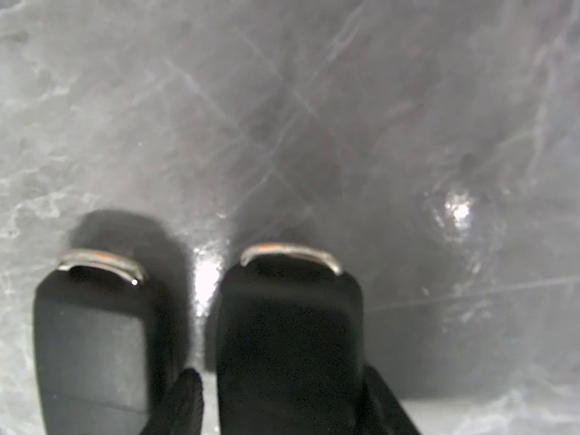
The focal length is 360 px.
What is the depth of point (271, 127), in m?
0.078
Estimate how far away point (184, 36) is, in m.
0.075
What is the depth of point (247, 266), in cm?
8.3
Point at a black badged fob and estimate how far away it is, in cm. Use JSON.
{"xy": [289, 328], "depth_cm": 7.4}
